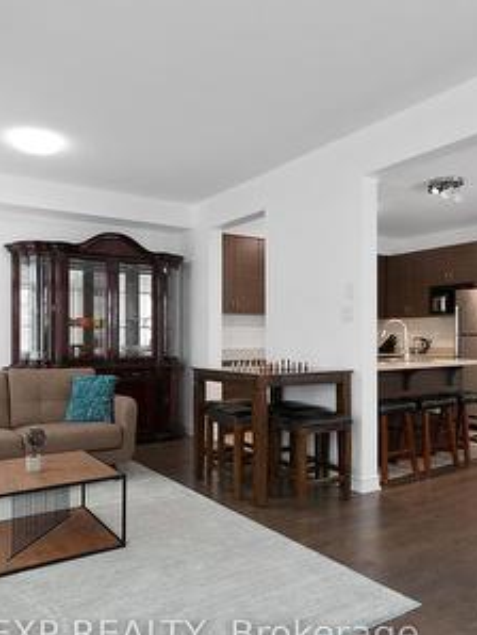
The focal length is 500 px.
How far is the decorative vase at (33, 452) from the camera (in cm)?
284.0
